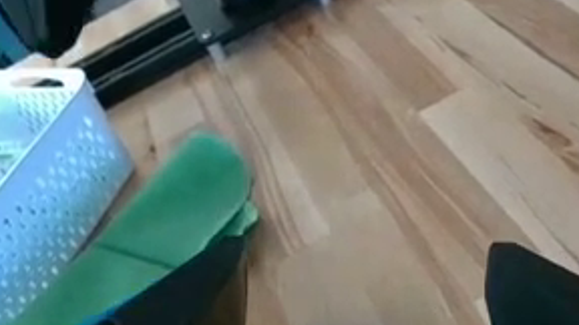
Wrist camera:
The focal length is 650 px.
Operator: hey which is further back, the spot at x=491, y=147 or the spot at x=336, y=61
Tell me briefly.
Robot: Probably the spot at x=336, y=61.
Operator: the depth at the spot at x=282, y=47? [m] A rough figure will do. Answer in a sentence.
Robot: It's about 0.55 meters away.
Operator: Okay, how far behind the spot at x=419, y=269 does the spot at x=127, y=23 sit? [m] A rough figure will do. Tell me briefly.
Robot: 0.34 meters more distance.
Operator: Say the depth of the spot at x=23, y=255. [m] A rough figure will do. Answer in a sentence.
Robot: It's roughly 0.41 meters from the lens.
